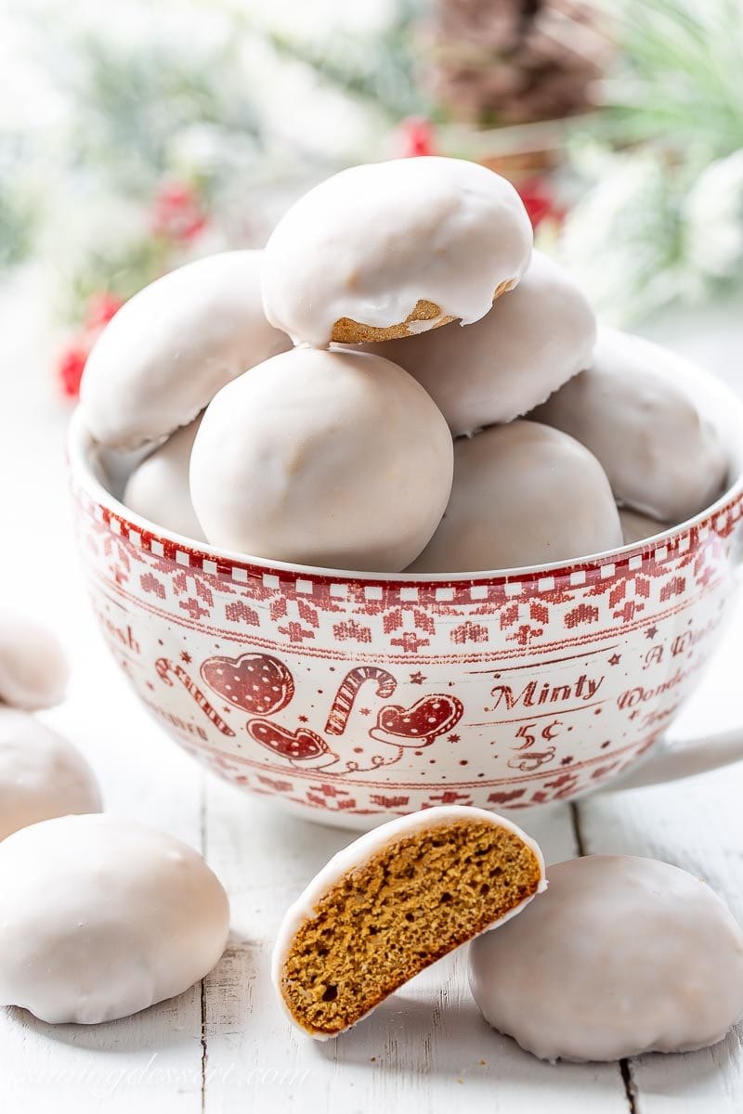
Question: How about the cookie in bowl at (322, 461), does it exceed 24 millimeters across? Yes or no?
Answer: Yes.

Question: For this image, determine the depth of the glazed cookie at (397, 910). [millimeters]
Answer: 423

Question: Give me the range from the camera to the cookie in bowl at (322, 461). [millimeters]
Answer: 422

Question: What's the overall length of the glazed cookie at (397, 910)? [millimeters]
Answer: 56

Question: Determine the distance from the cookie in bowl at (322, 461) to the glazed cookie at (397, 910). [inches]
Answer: 3.5

